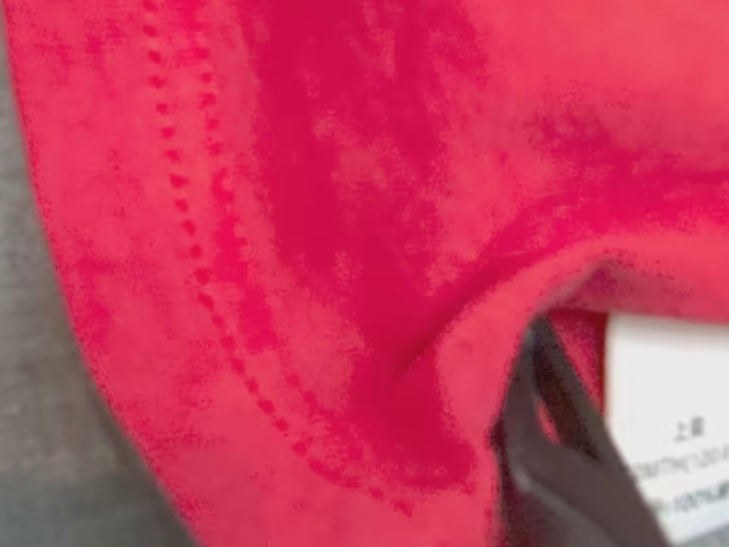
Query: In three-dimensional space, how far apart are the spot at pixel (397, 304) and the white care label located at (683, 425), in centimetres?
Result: 4.5cm
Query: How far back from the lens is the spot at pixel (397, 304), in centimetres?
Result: 9.7cm
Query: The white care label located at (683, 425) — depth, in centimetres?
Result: 11.5cm
